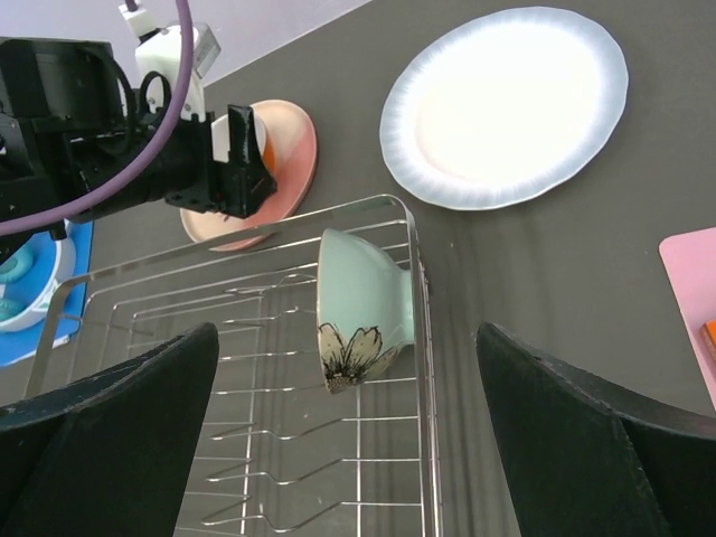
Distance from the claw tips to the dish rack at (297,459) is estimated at 28.9cm.
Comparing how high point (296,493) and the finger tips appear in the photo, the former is lower.
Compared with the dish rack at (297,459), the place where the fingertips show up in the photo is higher.
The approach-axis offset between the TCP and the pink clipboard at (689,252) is 12.8cm.
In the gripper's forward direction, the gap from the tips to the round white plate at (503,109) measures 29.0cm.
